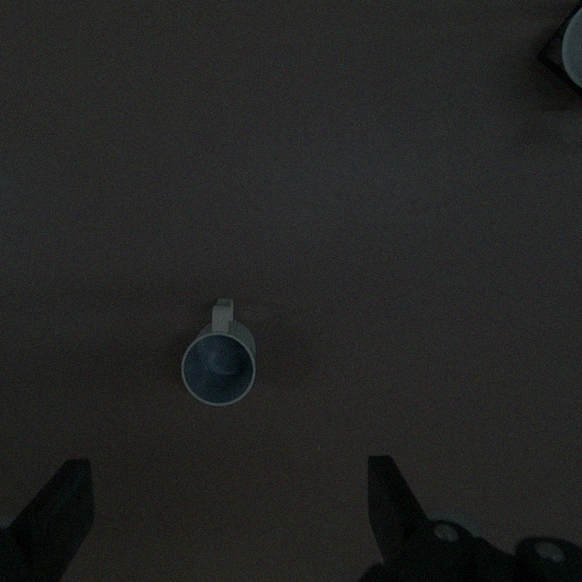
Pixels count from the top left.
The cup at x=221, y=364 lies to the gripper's left.
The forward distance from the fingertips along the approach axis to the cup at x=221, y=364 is 42.9 cm.
